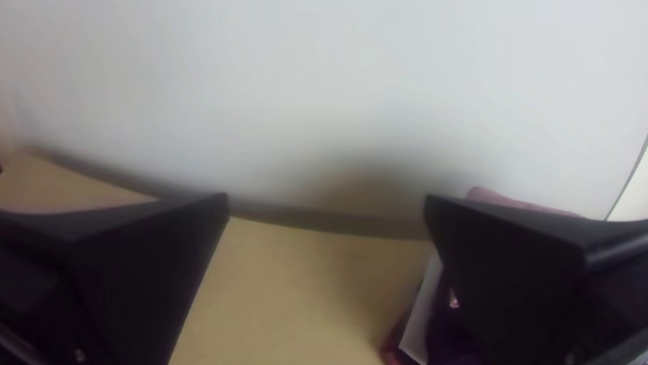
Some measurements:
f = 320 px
**Question:** Is point 331,254 further back in the scene than point 380,186? Write 1 for yes and 0 for no.
**Answer:** 0

**Question:** How much further from the lens than point 520,138 is point 239,215 in inches?
**Answer:** 9.0

**Question:** Of the two, point 461,211 and point 175,354, which is closest to the camera?
**Answer:** point 461,211

**Question:** camera to point 84,161 distance pls
[inches]
**Answer:** 28.7

**Question:** Measure how far point 84,161 and point 520,138 are from each other. [inches]
**Answer:** 41.0

**Question:** How far is point 461,211 away from point 380,186 in inches?
**Answer:** 20.4

**Question:** Measure point 239,215 to point 331,254, straight line. [inches]
**Answer:** 12.1

